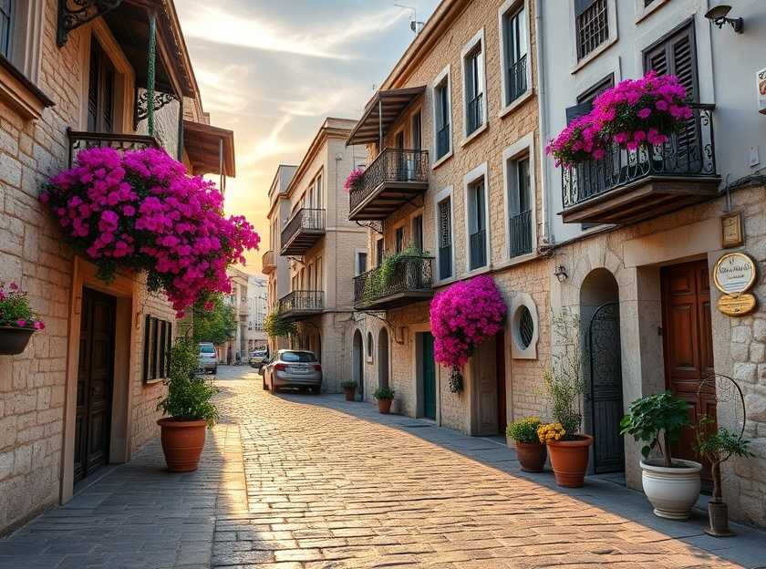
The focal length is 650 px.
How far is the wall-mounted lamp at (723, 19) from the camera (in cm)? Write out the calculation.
Edge pixels: (704, 14), (744, 25)
Real span ~ 40.9 cm
Span in pixels = sqrt((744 - 704)**2 + (25 - 14)**2) = 41 px
Depth = focal length * real span / span in pixels = 650 * 40.9 / 41 = 648.4 cm
